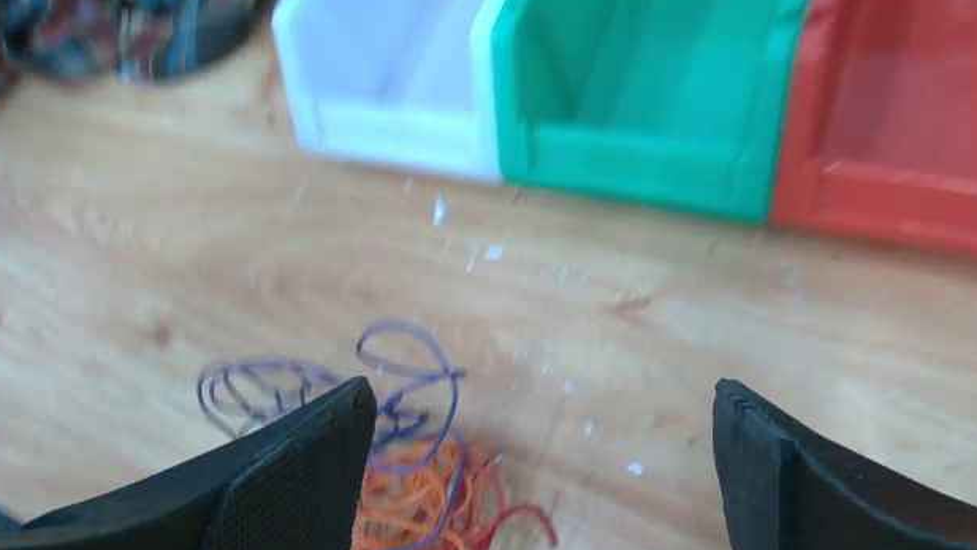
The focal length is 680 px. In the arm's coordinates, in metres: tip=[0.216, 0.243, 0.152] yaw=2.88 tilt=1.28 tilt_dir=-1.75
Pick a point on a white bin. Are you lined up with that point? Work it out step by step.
White bin: at (388, 5)
Where the gripper would land if lowered vertically: (652, 493)
Offset right in the picture ≈ -0.132 m
Offset up in the picture ≈ 0.267 m
Picture right, in the arm's axes = (cos(yaw), sin(yaw)) = (cos(2.88), sin(2.88)) = (-0.966, 0.259)
Picture up, in the arm's axes = (-sin(yaw), cos(yaw)) = (-0.259, -0.966)
Move = offset right * picture right + offset up * picture up = -0.132 * (-0.966, 0.259) + 0.267 * (-0.259, -0.966) = (0.058, -0.292) m
New position = tip + move = (0.216, 0.243) + (0.058, -0.292) = (0.274, -0.049) m
Length of the move = sqrt(0.058^2 + (-0.292)^2) = 0.298 m
Lined up (within 0.02 m)? 0.298 >= 0.02, so no
